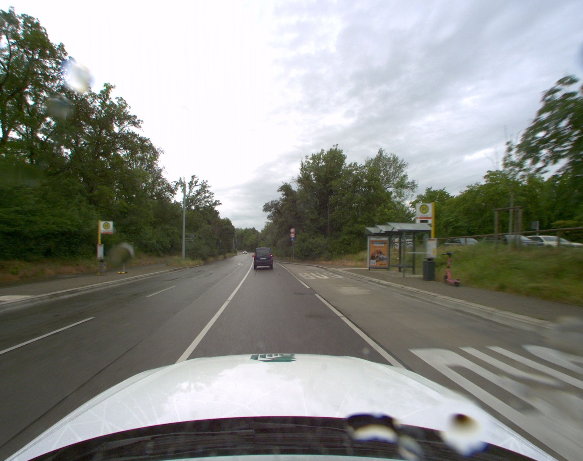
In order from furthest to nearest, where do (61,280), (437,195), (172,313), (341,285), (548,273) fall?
(437,195)
(61,280)
(341,285)
(548,273)
(172,313)

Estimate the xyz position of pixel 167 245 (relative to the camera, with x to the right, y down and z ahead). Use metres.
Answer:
(-18.25, 2.15, 38.51)

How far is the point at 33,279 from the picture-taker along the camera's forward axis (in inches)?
547

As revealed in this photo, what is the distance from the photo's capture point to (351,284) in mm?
12045

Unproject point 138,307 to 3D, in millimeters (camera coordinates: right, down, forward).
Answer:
(-4293, 2111, 7169)

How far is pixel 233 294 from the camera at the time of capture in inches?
369

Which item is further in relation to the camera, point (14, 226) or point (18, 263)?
point (14, 226)

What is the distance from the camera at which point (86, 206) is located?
74.3 ft

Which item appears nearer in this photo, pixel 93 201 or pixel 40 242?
pixel 40 242

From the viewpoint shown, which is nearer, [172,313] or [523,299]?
[172,313]

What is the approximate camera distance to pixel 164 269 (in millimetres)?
20384

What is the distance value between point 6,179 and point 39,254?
652 cm

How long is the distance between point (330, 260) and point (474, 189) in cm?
2584

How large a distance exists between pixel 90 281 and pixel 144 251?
2391 cm

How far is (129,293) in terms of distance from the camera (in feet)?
31.5

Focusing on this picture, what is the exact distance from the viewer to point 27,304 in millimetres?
7432

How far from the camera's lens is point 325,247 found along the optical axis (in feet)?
108

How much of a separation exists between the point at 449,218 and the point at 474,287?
38.1 meters

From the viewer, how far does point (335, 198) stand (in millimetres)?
32081

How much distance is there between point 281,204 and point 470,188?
30655mm

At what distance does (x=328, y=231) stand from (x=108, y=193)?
24.6 m

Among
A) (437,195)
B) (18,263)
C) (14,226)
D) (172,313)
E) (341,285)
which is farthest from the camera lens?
(437,195)

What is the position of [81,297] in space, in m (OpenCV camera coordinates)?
(-7.47, 2.33, 8.96)
